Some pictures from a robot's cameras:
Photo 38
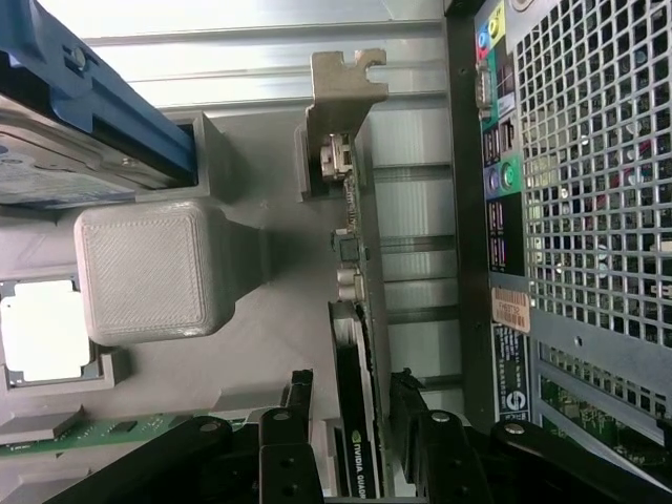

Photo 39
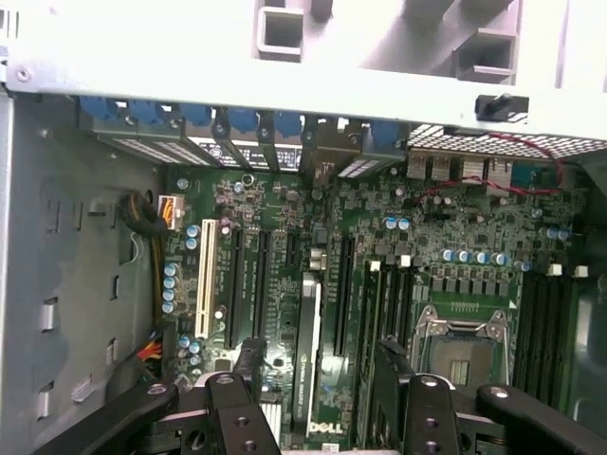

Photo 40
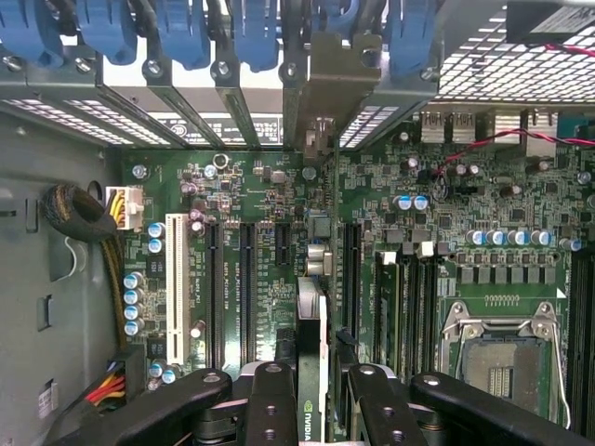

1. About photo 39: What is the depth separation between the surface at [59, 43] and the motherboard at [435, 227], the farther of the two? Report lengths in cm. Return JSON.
{"value_cm": 16.0}
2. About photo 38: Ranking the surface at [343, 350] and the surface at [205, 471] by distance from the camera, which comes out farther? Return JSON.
{"value": "surface at [343, 350]"}
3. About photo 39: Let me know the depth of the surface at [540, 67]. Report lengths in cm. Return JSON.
{"value_cm": 30.6}
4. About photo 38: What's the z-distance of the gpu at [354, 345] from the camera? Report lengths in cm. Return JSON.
{"value_cm": 15.0}
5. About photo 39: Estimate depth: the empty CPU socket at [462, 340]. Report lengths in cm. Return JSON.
{"value_cm": 28.6}
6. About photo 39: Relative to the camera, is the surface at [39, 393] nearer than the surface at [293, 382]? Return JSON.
{"value": true}
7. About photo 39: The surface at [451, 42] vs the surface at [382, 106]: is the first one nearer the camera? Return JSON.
{"value": false}
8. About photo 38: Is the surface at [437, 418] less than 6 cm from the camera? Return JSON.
{"value": false}
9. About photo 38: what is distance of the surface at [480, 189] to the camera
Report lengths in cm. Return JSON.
{"value_cm": 21.3}
